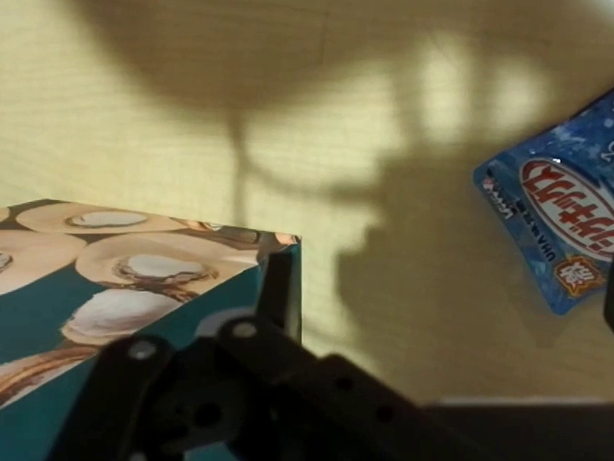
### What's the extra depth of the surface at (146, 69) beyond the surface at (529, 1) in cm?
Roughly 10.5 centimeters farther from the camera.

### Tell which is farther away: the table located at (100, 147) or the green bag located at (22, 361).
the table

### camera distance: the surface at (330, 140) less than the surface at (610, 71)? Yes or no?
no

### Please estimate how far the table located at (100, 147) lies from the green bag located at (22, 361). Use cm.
Close to 23.4 centimeters.

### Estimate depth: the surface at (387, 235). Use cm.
Somewhere near 33.7 centimeters.

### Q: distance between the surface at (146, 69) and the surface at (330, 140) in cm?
13.4 centimeters or so.

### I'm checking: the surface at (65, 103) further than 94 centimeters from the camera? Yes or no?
no

